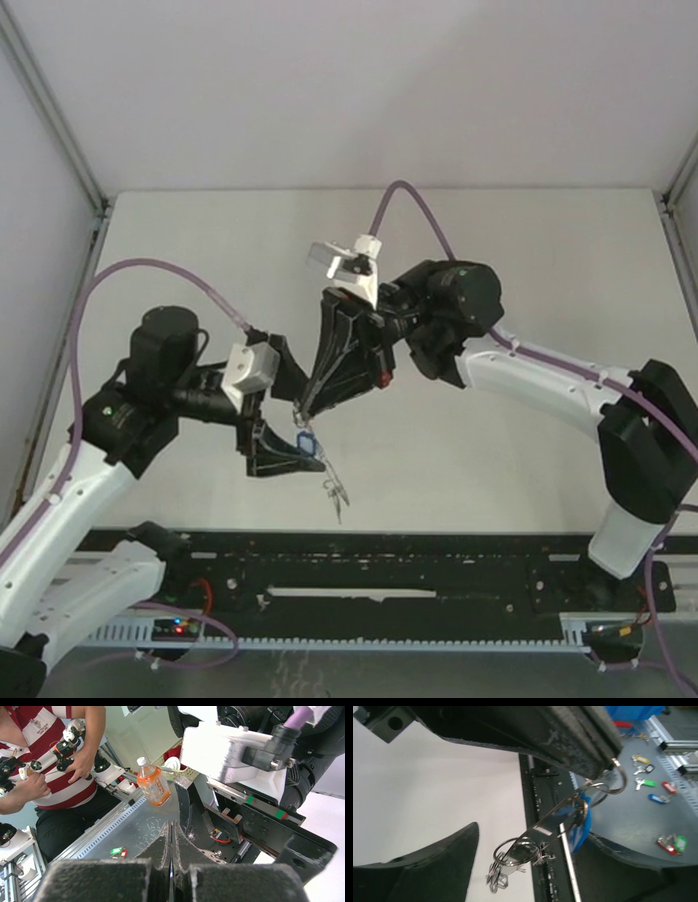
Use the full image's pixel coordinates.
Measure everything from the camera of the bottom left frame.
[INFO] range the red striped shirt at (52, 767) to the orange bottle at (153, 786): 50 centimetres
[INFO] farther of the red striped shirt at (52, 767) and the orange bottle at (153, 786): the red striped shirt
[INFO] camera depth of pixel (17, 892): 64 centimetres
[INFO] depth excess of pixel (245, 797) over pixel (309, 863): 5 centimetres
